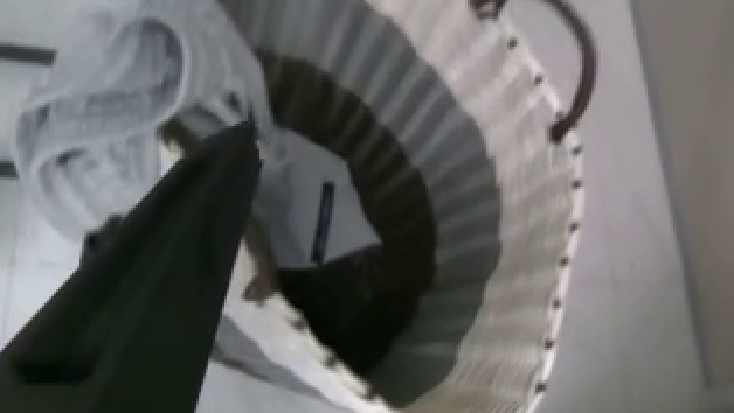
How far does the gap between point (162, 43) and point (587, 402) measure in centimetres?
86.4

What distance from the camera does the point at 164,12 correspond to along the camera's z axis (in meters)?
0.457

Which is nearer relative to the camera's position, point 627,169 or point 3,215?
point 3,215

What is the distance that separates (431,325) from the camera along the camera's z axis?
81.5cm

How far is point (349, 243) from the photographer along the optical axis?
1.000 m

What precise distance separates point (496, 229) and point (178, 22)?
41.2 centimetres

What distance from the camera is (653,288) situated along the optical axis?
118.1cm

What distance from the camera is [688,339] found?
1.179 metres

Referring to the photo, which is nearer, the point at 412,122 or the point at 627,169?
the point at 412,122

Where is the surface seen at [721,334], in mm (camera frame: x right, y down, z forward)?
(559, 205, 1136)

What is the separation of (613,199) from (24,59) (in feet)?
2.807

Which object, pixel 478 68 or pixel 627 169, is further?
pixel 627 169

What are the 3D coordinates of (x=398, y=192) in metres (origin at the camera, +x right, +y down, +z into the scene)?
(0.042, -0.019, 0.938)

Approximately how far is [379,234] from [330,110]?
0.555ft

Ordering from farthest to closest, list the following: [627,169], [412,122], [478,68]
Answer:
1. [627,169]
2. [412,122]
3. [478,68]

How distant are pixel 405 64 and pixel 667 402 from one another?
711mm

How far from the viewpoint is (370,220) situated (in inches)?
39.16

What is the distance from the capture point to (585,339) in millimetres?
1123

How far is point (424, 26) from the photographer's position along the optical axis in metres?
0.739

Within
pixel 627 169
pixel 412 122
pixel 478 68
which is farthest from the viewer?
pixel 627 169

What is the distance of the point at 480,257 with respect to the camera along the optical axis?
785mm

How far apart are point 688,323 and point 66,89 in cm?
102.9

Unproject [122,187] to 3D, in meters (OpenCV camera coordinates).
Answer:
(-0.154, -0.013, 0.516)
